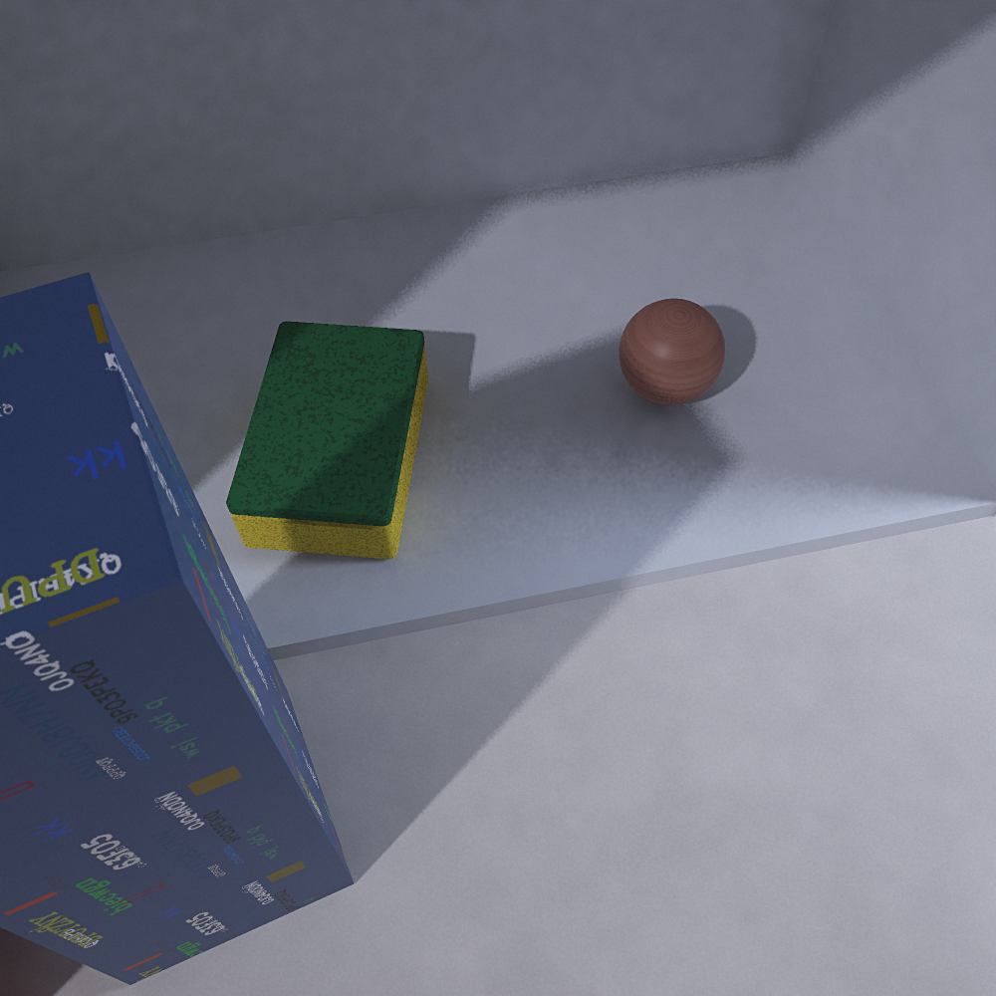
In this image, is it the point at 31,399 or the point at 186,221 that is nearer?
the point at 31,399

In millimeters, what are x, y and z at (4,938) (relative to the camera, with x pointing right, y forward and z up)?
(-155, 308, -138)

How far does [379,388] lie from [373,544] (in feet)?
0.202

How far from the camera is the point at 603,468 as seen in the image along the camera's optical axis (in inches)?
15.50

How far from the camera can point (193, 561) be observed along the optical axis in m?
0.177

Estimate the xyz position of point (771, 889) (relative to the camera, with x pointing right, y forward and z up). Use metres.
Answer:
(0.088, 0.314, -0.126)

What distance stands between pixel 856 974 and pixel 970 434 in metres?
0.213

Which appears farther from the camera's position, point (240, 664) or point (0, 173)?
point (0, 173)

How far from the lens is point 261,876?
0.890 feet

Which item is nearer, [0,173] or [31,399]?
[31,399]

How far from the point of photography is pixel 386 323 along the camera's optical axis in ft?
1.439

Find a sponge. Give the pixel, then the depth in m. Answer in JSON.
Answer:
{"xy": [332, 441], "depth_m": 0.364}

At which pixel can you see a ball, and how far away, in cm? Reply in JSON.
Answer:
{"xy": [671, 352], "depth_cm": 37.8}

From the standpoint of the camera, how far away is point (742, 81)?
0.461m

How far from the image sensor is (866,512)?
38.1cm

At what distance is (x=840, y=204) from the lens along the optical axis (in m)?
0.465

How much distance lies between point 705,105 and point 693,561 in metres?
0.234

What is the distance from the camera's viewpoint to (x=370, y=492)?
351 millimetres

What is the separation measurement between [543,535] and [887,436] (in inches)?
5.89
